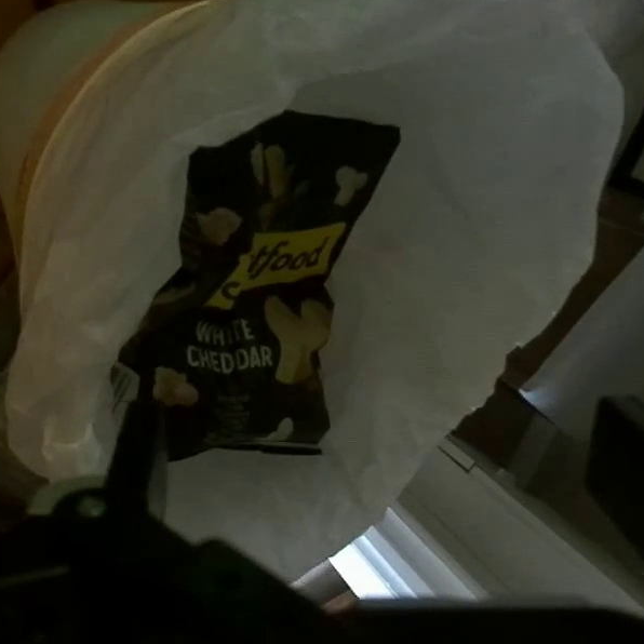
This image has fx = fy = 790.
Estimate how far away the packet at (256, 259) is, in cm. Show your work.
Actual size ≈ 15.8 cm
Edge pixels: (210, 449), (293, 112)
Apparent size = √((293 − 210)² + (449 − 112)²) = 347 px
Depth = focal length × actual size ÷ apparent size = 790 × 15.8 ÷ 347 = 36.0 cm
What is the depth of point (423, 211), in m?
0.342
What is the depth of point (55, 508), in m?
0.116
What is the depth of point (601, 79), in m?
0.268
